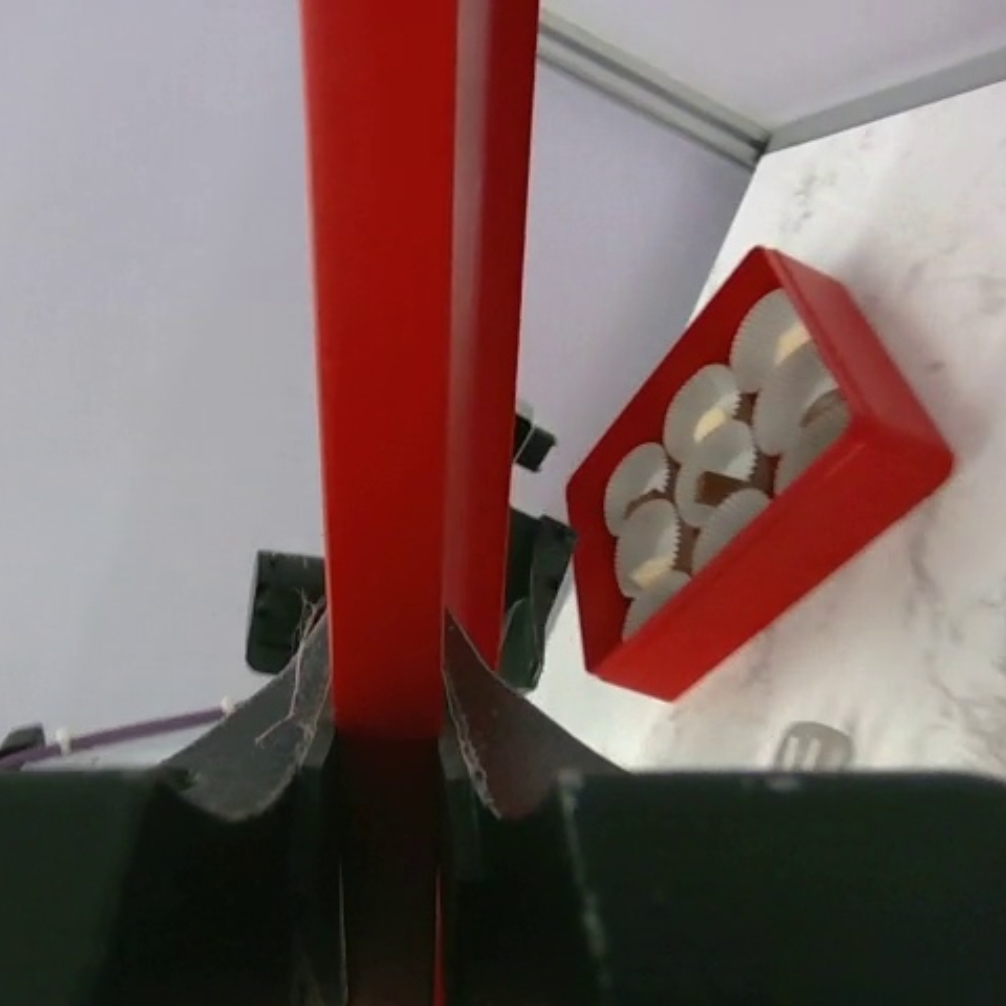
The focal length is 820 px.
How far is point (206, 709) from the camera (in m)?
0.791
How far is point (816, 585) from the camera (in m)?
0.468
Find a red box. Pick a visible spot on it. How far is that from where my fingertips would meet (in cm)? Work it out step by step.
Where the fingertips would meet: at (390, 619), depth ≈ 14.9 cm
Red box: at (891, 455), depth ≈ 40.1 cm
Forward = object depth - fingertip depth = 40.1 - 14.9 = 25.2 cm
Right of the fingertips ≈ 24.4 cm
Down from the fingertips ≈ -4.5 cm
Distance = √(forward² + right² + down²) = √(25.2² + 24.4² + (-4.5)²) = 35.4 cm
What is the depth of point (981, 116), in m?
0.472
